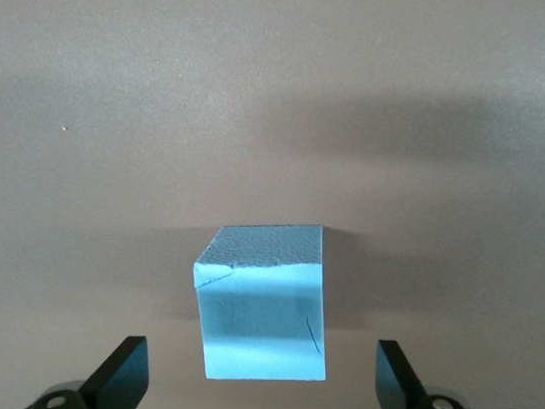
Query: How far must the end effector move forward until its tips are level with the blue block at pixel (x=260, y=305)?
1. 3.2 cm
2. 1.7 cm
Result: 2. 1.7 cm
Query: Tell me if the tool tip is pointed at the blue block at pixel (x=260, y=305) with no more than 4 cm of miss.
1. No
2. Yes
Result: 2. Yes
